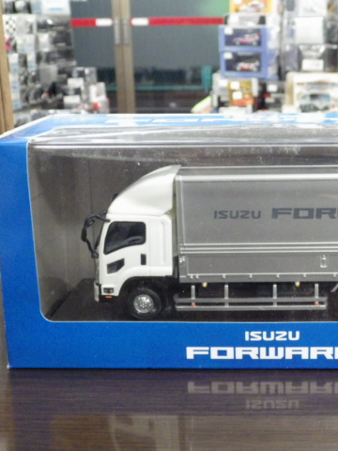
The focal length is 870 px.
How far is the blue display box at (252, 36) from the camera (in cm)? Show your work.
Edge pixels: (219, 38), (277, 38)
Physical size: about 18.5 cm
Size in the image = 277 - 219 = 58 px
Depth = focal length * physical size / size in the image = 870 * 18.5 / 58 = 277.5 cm
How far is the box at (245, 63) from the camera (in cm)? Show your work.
Edge pixels: (219, 65), (277, 65)
Physical size: about 18.0 cm
Size in the image = 277 - 219 = 58 px
Depth = focal length * physical size / size in the image = 870 * 18.0 / 58 = 270.0 cm
